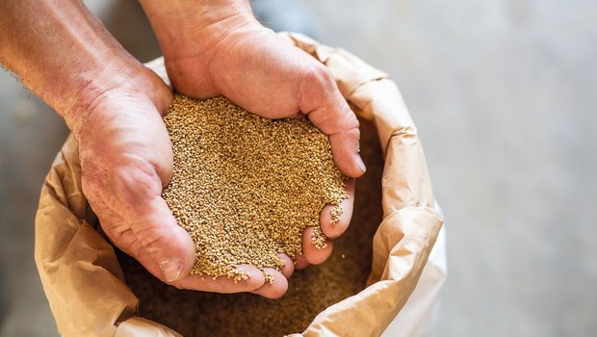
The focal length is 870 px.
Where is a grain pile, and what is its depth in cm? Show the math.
Location: (247, 184)
Edges: (168, 113), (323, 246)
Apparent size = sqrt((323 - 168)^2 + (246 - 113)^2) = 204 px
Real size: about 12.0 cm
Distance = focal length * real size / apparent size = 870 * 12.0 / 204 = 51.2 cm
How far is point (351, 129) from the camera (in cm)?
51.6
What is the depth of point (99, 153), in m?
0.478
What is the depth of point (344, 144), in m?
0.515
